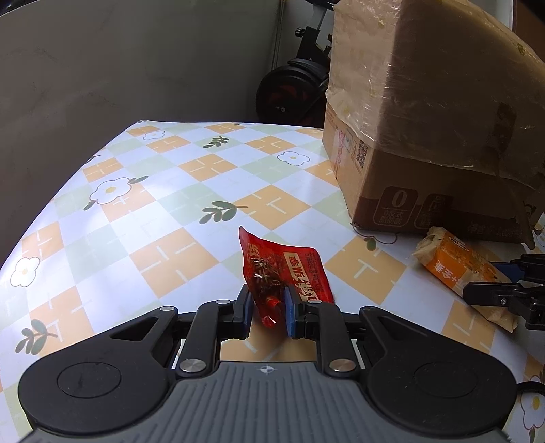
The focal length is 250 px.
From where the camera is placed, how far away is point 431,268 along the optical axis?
18.7 centimetres

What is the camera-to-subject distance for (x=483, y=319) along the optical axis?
0.156m

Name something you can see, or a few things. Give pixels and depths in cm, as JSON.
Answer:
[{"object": "cardboard box", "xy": [426, 136], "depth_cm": 15.8}, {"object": "red packet", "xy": [286, 273], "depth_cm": 15.1}]

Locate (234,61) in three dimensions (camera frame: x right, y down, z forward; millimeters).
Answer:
(-198, -896, 1119)

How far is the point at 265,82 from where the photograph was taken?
1187 mm

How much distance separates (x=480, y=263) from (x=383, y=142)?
13.4 cm

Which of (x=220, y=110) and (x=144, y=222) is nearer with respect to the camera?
(x=144, y=222)

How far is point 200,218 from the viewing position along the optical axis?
0.230m

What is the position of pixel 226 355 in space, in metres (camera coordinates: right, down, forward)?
(-0.028, 0.074, 0.139)

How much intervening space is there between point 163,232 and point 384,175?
0.635ft

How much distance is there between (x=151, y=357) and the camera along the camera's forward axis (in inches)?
2.36

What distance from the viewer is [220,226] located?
223mm

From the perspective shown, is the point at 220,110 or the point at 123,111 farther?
the point at 220,110

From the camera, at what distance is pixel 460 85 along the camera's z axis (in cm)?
12.5

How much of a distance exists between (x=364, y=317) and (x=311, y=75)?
121.2 cm

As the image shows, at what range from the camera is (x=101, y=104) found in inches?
28.13

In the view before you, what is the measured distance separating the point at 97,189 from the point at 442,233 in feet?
1.229

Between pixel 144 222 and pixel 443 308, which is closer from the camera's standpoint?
pixel 443 308
